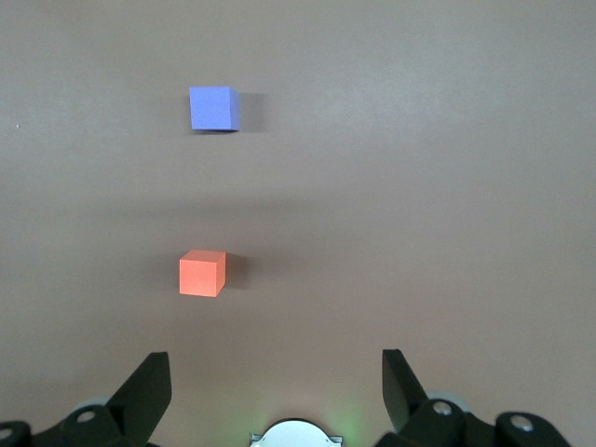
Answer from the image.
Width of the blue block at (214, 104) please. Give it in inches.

2.8 in

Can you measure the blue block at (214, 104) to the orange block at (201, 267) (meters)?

0.254 m

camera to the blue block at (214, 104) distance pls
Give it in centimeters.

52.2 cm

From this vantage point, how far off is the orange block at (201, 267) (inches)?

23.0 in

